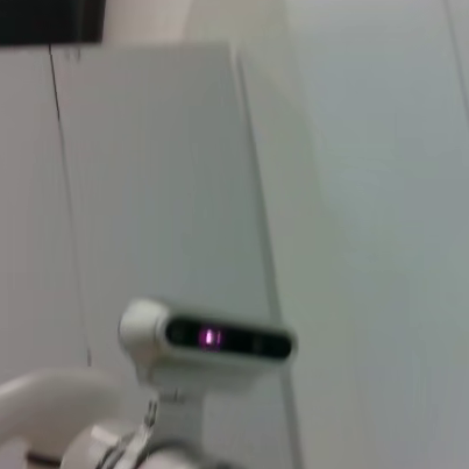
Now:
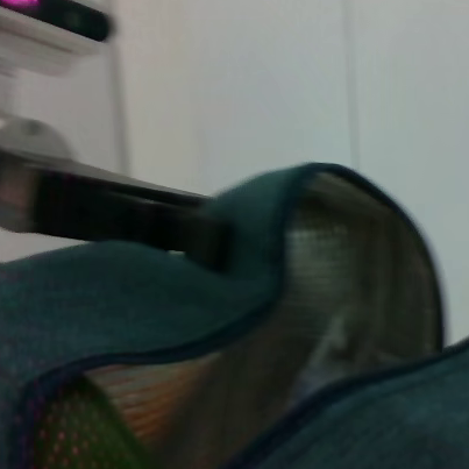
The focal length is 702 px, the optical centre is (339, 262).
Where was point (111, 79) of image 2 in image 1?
[282, 315]
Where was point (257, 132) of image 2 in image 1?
[430, 362]
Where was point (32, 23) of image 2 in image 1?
[219, 361]
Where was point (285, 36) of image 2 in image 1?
[446, 270]
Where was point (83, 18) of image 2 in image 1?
[264, 342]
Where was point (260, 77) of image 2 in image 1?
[425, 309]
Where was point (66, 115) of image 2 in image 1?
hidden
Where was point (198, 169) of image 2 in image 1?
[373, 400]
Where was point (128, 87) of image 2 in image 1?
[298, 322]
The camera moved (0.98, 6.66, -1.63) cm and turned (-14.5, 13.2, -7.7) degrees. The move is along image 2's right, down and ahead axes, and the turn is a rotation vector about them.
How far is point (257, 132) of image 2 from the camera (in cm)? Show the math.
Same point in image 1: (430, 362)
Lens distortion: small
Corrected for the turn = (430, 362) rotated by (14.5, -13.2, 7.7) degrees = (265, 183)
Parallax in y = 183 − 132 = 51 px
Pixels from centre = 183 − 262 = -79 px
Depth = (focal length × move down − pixels from centre × move ahead) / parallax = (702 × 6.66 − (-79) × (-1.63)) / 51 = (4675.32 − 128.77) / 51 = 4546.55 / 51 = 89.1 cm
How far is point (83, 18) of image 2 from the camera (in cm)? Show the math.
Same point in image 1: (264, 342)
Lens distortion: small
Corrected for the turn = (264, 342) rotated by (14.5, -13.2, 7.7) degrees = (93, 140)
Parallax in y = 140 − 18 = 122 px
Pixels from centre = 140 − 262 = -122 px
Depth = (focal length × move down − pixels from centre × move ahead) / parallax = (702 × 6.66 − (-122) × (-1.63)) / 122 = (4675.32 − 198.86) / 122 = 4476.46 / 122 = 36.7 cm
